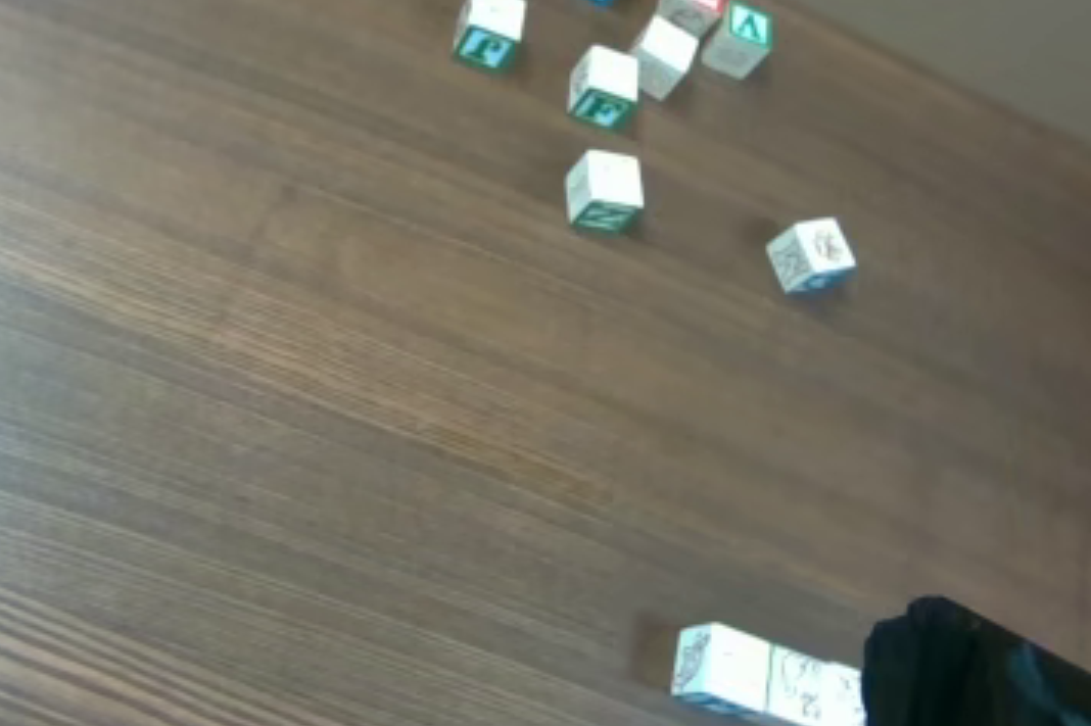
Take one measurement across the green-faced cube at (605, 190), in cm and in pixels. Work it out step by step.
Physical size ≈ 4.2 cm
Endpoints: (605, 151), (605, 231)
Apparent size = 231 − 151 = 80 px
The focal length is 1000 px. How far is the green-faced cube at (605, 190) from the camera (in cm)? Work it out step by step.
Distance = focal length × physical size / apparent size = 1000 × 4.2 / 80 = 52.5 cm
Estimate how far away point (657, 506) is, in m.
0.484
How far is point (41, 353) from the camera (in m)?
0.424
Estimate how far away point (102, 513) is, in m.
0.406
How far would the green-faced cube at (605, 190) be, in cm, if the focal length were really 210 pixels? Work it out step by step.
Distance = focal length × physical size / apparent size = 210 × 4.2 / 80 = 11.0 cm
